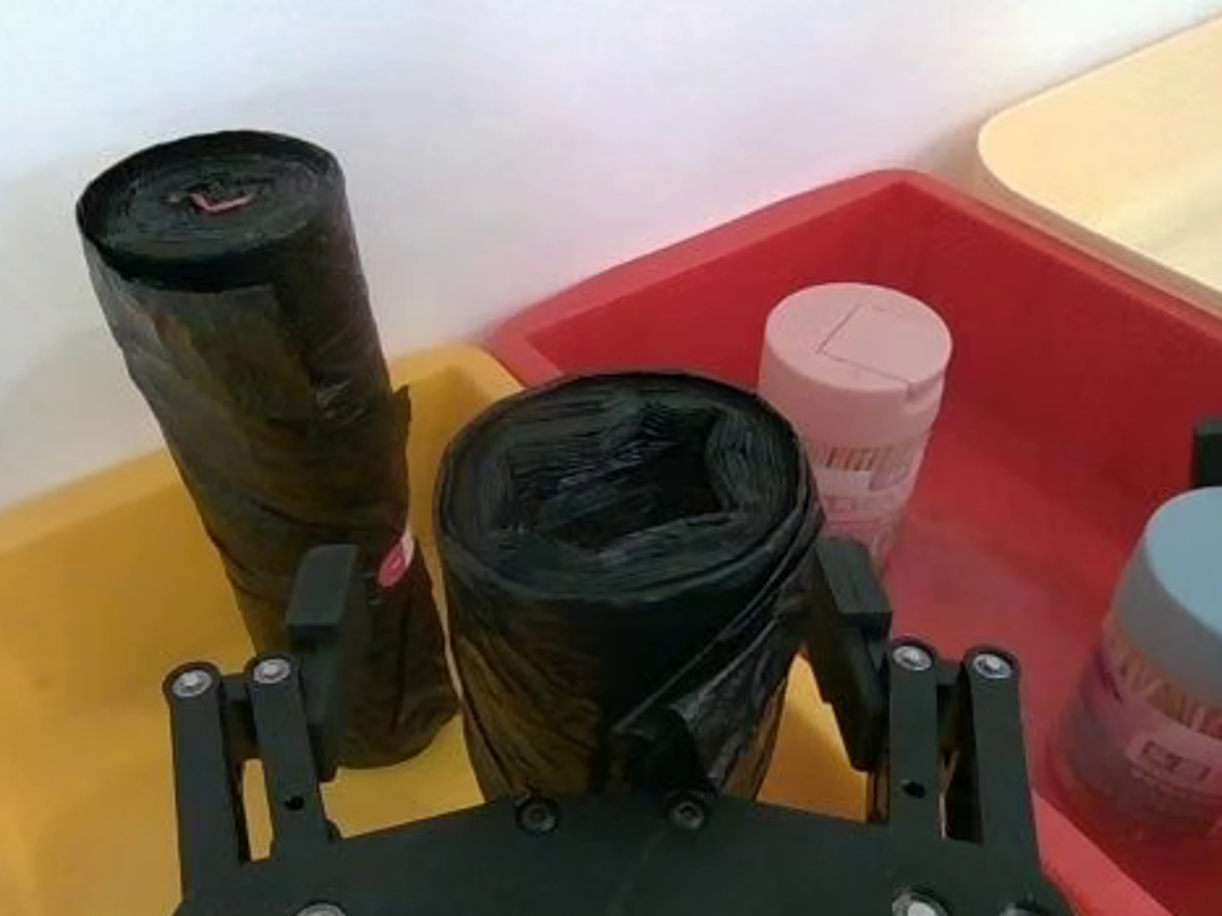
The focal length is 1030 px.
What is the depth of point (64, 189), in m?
0.224
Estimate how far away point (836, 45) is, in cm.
34.4
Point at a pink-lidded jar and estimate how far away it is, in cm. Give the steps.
Location: (856, 354)
Edge pixels: (761, 385), (927, 440)
Size in pixels = √((927 − 761)² + (440 − 385)²) = 175 px
Real size ≈ 4.9 cm
Depth = focal length × real size / size in pixels = 1030 × 4.9 / 175 = 28.8 cm
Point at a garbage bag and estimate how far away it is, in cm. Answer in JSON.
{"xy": [223, 260], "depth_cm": 17.0}
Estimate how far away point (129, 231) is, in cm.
17.8
